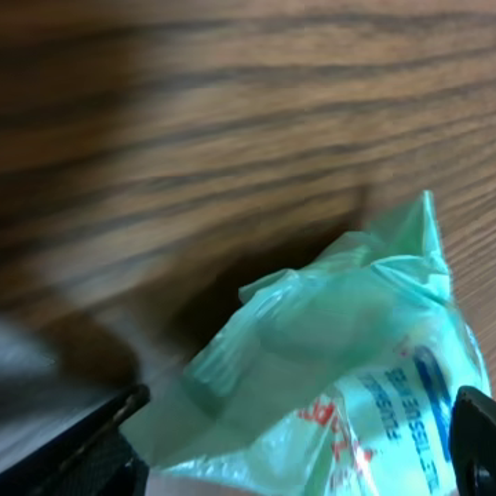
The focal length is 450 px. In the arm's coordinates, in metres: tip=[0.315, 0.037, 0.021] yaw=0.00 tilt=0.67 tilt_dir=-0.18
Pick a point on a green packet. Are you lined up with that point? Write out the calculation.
Green packet: at (302, 411)
Going straight down, the gripper lands at: (299, 409)
Error right in the image: about -0.006 m
Error up in the image: about 0.012 m
Image right, in the arm's axes = (cos(yaw), sin(yaw)) = (cos(0.00), sin(0.00)) = (1.000, 0.000)
Image up, in the arm's axes = (-sin(yaw), cos(yaw)) = (0.000, 1.000)
Move = error right * image right + error up * image up = -0.006 * (1.000, 0.000) + 0.012 * (0.000, 1.000) = (-0.006, 0.012) m
Target = tip + move = (0.315, 0.037) + (-0.006, 0.012) = (0.309, 0.049) m
Distance to move = sqrt((-0.006)^2 + 0.012^2) = 0.013 m
Lined up (within 0.02 m)? 0.013 < 0.02, so yes
